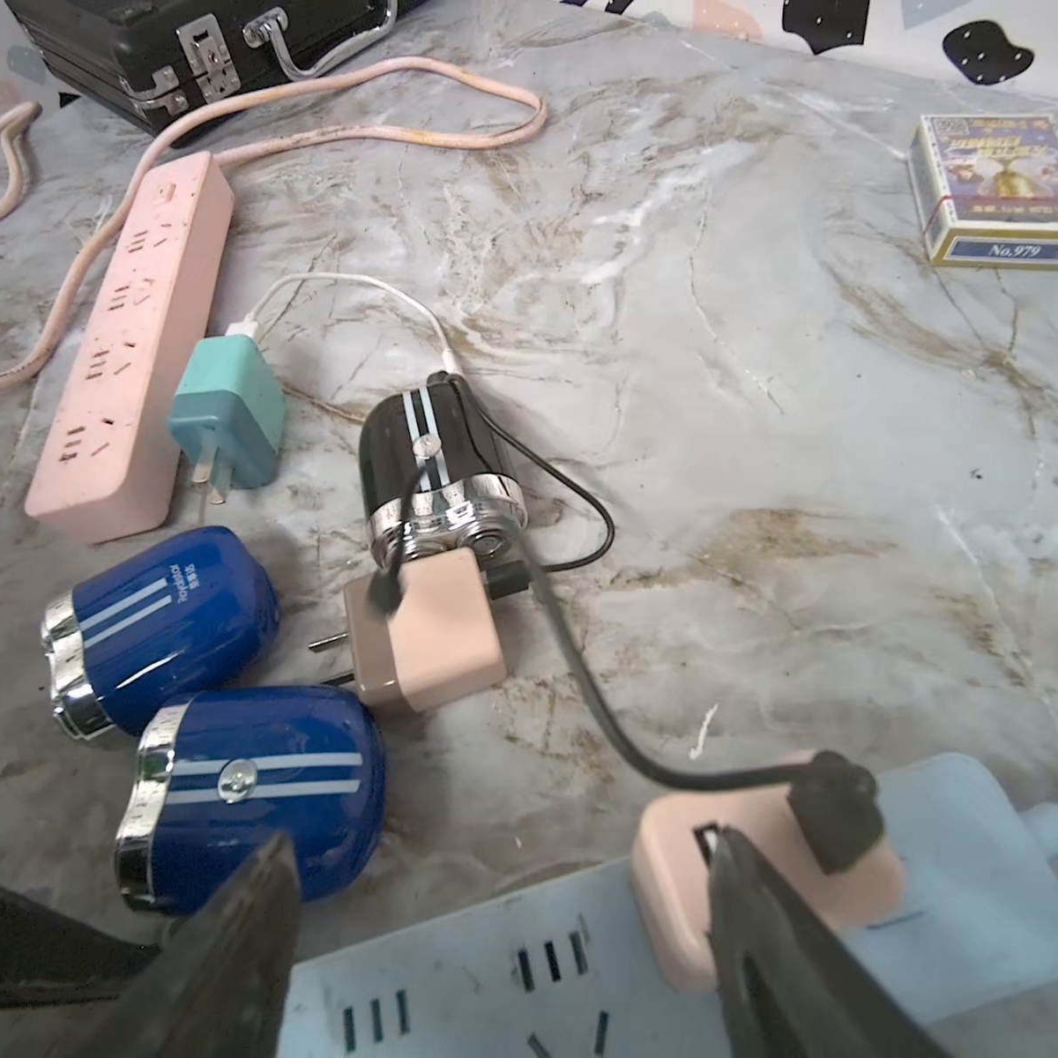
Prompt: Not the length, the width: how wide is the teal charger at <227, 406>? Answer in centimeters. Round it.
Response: around 5 cm

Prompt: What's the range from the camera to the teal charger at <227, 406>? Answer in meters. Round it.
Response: around 0.22 m

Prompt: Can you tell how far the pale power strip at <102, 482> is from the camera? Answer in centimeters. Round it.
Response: around 22 cm

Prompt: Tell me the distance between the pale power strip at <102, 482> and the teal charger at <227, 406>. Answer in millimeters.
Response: around 55 mm

